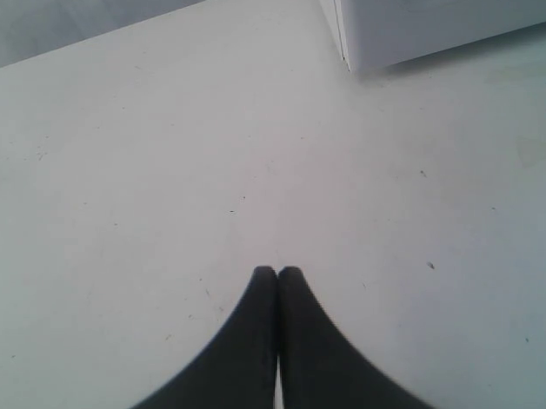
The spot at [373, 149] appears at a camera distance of three hundred sixty millimetres.
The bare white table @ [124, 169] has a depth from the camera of four hundred thirty-one millimetres.
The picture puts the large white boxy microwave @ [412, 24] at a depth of three hundred eighty-one millimetres.
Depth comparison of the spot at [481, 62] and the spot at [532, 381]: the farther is the spot at [481, 62].
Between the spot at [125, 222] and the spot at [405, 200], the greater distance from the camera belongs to the spot at [125, 222].
